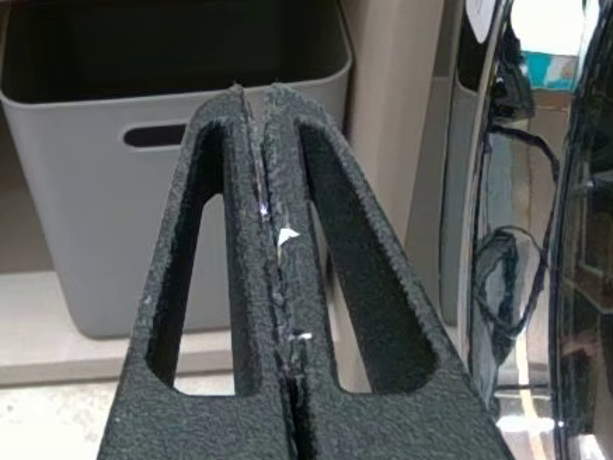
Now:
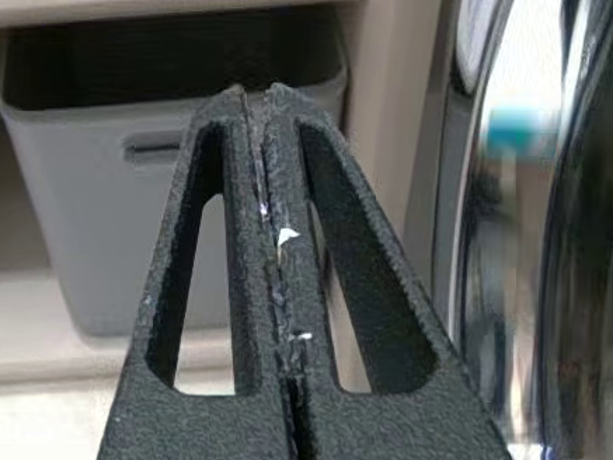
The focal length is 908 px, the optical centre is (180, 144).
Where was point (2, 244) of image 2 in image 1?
[1, 243]
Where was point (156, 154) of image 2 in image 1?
[158, 145]
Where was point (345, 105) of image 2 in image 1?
[350, 88]
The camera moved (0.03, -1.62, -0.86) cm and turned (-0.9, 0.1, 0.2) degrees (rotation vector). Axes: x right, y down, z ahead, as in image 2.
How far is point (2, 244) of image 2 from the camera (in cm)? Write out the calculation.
In image 1: (1, 243)
Lens distortion: small
With the camera's turn undone = (1, 243) rotated by (0.9, -0.1, -0.2) degrees = (0, 229)
Parallax in y = 229 - 244 = -15 px
Pixels from centre = 229 - 144 = 85 px
Depth = (focal length * move down - pixels from centre * move ahead) / parallax = (908 * (-1.62) - 85 * (-0.86)) / (-15) = (-1470.96 - (-73.1)) / (-15) = -1397.86 / (-15) = 93.2 cm
